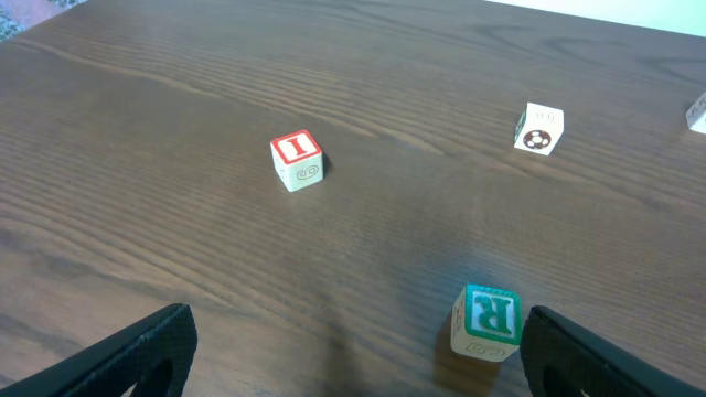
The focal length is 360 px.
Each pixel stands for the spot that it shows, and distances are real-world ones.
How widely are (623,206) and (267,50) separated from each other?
386mm

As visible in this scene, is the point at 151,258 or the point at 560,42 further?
the point at 560,42

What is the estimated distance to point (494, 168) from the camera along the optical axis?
0.30m

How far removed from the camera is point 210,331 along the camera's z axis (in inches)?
8.24

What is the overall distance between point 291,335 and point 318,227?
0.08 m

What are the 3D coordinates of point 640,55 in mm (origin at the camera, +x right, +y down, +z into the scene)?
(346, -175, 432)

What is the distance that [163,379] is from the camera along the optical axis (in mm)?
83

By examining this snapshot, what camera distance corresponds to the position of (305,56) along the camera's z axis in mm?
408

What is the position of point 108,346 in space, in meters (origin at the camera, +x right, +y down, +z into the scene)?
(-0.047, 0.028, 0.068)

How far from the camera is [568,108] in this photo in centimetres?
35.9

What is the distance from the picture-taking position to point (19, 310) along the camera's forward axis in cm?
21.4

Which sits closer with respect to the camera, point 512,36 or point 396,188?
point 396,188

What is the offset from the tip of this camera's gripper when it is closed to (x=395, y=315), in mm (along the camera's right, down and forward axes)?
(25, 38, 123)

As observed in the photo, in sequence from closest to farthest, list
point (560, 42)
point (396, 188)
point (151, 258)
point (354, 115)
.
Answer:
point (151, 258), point (396, 188), point (354, 115), point (560, 42)

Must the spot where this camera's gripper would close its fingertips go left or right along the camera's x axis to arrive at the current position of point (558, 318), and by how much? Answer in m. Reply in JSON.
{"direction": "right", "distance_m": 0.049}

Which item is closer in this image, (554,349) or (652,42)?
(554,349)

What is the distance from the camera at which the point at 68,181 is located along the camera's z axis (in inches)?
11.03

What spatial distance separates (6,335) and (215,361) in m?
0.12

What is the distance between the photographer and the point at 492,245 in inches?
9.94

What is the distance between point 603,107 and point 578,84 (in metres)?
0.04

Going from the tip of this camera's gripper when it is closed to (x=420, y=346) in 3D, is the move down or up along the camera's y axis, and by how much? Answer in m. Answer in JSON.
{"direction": "down", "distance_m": 0.052}

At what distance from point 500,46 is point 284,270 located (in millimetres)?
379

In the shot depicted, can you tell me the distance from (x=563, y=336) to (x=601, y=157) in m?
0.30

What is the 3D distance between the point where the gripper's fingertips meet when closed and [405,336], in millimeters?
128

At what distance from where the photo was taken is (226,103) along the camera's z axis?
35.0 centimetres

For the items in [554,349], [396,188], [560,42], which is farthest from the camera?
[560,42]

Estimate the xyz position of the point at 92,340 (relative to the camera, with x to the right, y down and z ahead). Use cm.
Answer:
(-15.2, 8.2, 20.4)
